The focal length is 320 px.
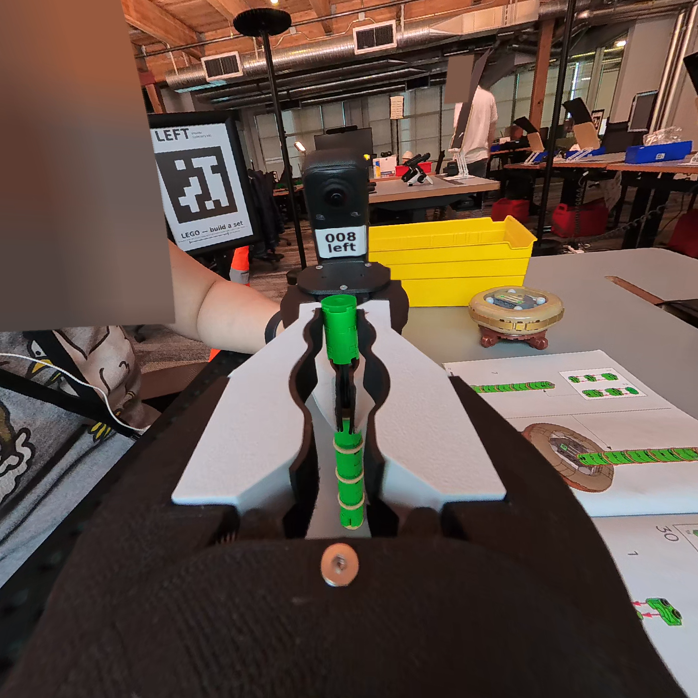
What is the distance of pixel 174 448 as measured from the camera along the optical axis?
0.243 feet

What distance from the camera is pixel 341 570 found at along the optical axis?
5.4cm

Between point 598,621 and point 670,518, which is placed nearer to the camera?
point 598,621

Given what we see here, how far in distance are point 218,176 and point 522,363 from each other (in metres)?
0.796

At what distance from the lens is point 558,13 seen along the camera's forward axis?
480.1 centimetres

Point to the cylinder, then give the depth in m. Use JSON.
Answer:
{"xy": [338, 330], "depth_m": 0.141}

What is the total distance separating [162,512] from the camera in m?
0.062

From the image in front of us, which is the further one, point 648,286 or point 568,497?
point 648,286

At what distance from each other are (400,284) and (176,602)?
224 mm

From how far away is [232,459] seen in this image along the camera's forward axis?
0.235ft

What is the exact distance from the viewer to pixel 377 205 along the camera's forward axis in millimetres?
1645

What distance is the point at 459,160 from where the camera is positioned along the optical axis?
1.934 metres

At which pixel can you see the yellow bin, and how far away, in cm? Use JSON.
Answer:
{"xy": [452, 258], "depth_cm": 47.6}

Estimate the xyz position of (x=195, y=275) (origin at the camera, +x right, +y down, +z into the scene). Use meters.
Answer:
(-0.202, -0.099, 0.421)

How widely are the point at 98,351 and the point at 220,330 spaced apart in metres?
0.130

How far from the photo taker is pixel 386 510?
22.3cm

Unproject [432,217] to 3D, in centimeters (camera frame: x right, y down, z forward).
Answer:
(88.2, -141.1, 340.0)

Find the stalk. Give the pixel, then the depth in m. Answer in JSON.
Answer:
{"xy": [348, 476], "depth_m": 0.180}

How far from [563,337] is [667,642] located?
312mm

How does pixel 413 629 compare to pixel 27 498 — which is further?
pixel 27 498
